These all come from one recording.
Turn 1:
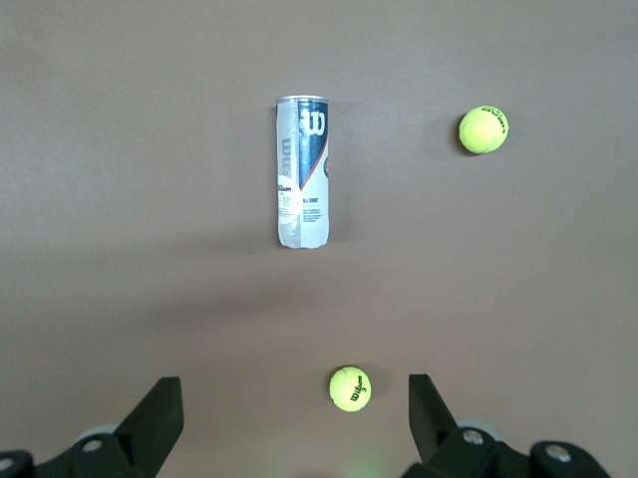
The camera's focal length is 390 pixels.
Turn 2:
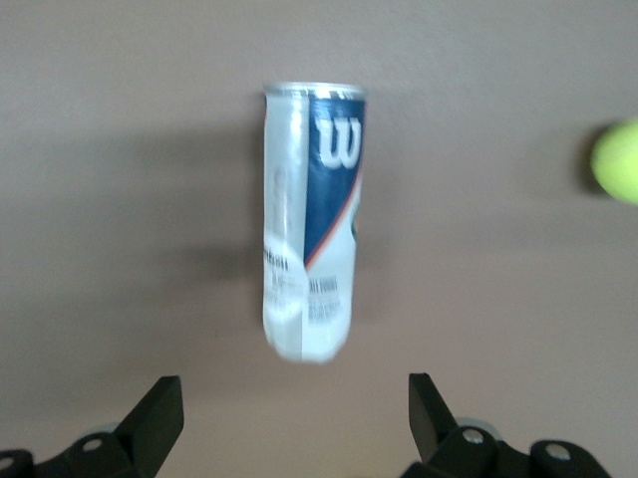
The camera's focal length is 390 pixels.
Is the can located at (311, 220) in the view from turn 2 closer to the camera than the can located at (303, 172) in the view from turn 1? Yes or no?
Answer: Yes.
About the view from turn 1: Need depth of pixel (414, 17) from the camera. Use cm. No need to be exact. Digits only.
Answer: 55
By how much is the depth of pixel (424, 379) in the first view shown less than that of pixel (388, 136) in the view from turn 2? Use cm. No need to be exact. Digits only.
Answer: 18
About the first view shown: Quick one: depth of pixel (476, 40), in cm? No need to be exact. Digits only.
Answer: 56
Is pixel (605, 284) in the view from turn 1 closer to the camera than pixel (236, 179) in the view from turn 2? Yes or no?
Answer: No.
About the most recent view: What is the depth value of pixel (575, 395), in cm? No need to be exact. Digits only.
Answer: 41
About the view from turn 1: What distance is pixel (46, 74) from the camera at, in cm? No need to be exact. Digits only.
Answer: 56
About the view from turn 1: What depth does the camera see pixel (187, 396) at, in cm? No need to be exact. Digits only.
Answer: 66
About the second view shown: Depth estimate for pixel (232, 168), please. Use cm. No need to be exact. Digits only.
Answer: 32
